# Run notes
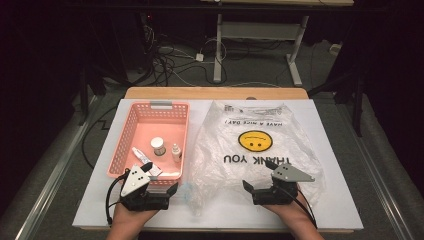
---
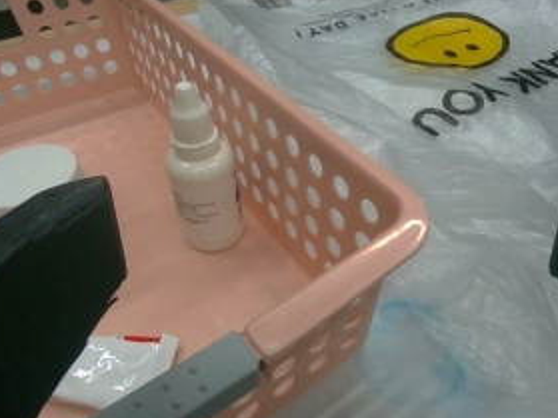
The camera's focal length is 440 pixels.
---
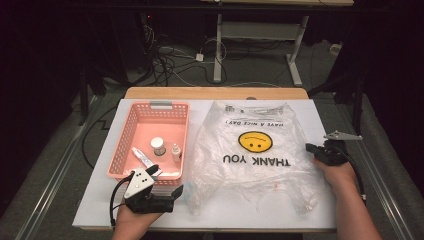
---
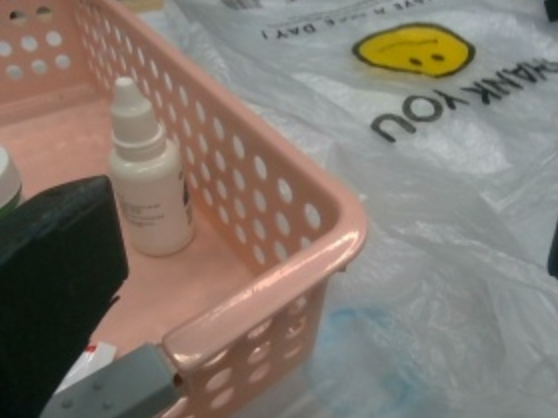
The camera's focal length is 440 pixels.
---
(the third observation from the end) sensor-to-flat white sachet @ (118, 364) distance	18 cm
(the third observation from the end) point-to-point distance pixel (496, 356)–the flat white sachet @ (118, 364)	16 cm
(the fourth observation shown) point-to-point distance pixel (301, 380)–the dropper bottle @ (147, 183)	10 cm
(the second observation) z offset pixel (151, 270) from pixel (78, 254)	14 cm
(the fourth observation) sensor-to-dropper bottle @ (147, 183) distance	18 cm
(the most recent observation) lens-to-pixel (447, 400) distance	17 cm
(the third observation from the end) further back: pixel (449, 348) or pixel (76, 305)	pixel (449, 348)
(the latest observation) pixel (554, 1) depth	41 cm
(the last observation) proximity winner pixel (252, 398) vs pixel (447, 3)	pixel (252, 398)
